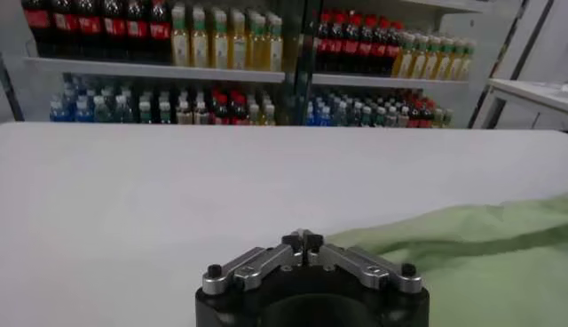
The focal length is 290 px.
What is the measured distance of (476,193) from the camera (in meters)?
0.438

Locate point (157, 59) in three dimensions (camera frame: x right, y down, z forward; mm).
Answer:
(-475, -408, 1091)

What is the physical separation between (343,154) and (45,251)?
398mm

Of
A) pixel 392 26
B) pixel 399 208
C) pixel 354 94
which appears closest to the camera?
pixel 399 208

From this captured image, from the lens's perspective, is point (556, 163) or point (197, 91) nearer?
point (556, 163)

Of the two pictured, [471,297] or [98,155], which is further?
[98,155]

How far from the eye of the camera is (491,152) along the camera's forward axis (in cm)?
58.1

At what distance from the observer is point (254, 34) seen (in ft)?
3.770

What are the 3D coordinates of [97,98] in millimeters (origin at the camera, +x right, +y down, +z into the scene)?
(-698, -260, 1083)

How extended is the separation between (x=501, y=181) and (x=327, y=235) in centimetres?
35.7

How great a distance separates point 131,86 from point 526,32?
268.5 centimetres

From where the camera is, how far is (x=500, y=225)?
0.373 metres

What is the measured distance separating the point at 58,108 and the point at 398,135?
1185mm

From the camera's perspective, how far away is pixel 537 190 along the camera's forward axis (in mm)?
470

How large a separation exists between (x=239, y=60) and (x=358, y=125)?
2.194ft

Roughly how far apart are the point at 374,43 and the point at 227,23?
0.640 metres

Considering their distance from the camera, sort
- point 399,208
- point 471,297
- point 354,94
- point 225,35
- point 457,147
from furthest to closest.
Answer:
point 354,94 > point 225,35 > point 457,147 > point 399,208 > point 471,297

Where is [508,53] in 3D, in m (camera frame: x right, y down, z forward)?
(1.696, -0.865, 2.197)

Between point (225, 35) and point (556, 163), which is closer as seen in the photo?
point (556, 163)

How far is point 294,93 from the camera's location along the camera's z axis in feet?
3.909

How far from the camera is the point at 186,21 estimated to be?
1077mm

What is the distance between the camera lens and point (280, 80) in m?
1.231

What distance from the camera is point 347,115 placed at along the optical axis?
4.786 ft
